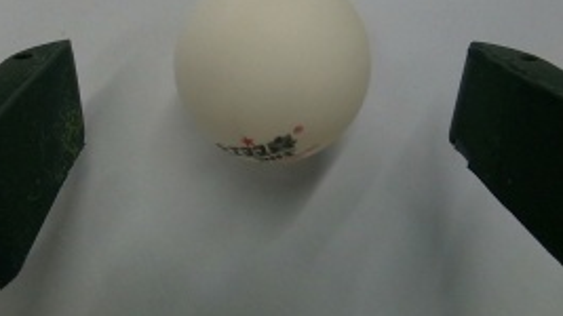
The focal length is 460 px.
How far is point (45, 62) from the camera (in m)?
0.080
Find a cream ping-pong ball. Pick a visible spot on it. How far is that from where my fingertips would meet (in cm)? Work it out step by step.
Where the fingertips would meet: pixel (258, 85), depth ≈ 10.8 cm
Cream ping-pong ball: pixel (273, 60), depth ≈ 7.7 cm
Forward = object depth − fingertip depth = 7.7 − 10.8 = -3.1 cm
Right of the fingertips ≈ 0.1 cm
Down from the fingertips ≈ -0.3 cm
Distance = √(forward² + right² + down²) = √((-3.1)² + 0.1² + (-0.3)²) = 3.1 cm
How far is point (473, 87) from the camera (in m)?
0.092
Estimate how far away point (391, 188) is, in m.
0.110
